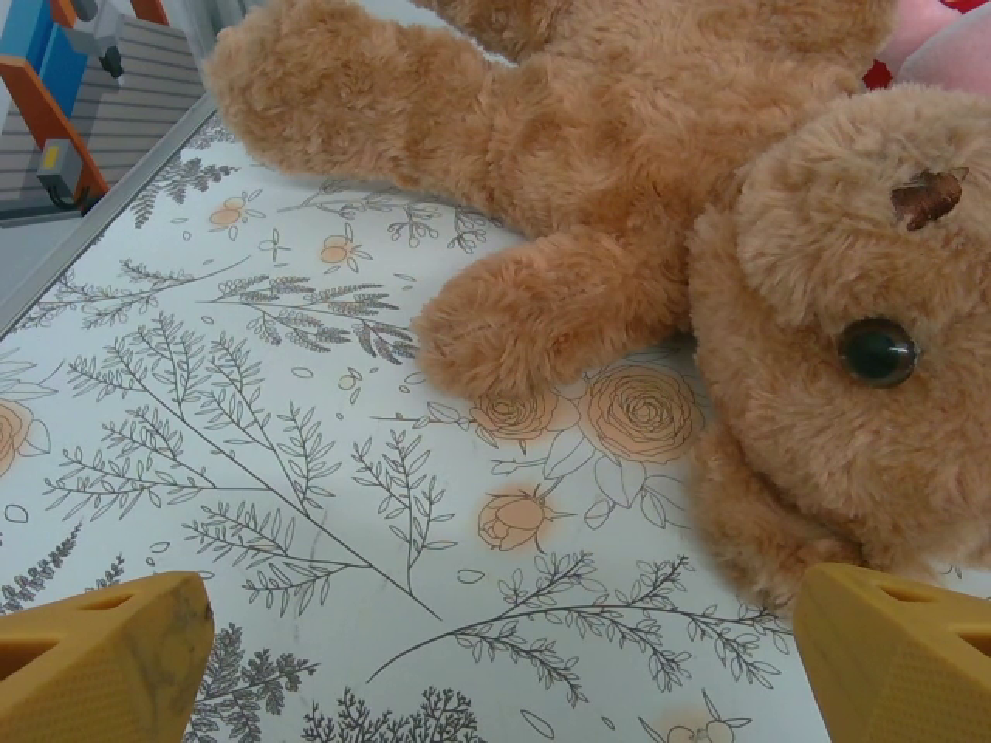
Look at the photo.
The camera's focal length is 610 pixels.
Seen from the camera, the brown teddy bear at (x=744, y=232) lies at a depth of 6 in.
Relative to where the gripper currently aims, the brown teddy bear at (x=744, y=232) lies 2 in to the right and 2 in up.
